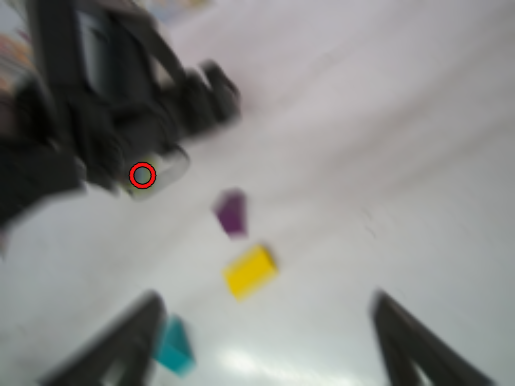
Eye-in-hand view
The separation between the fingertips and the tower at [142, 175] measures 356 mm.
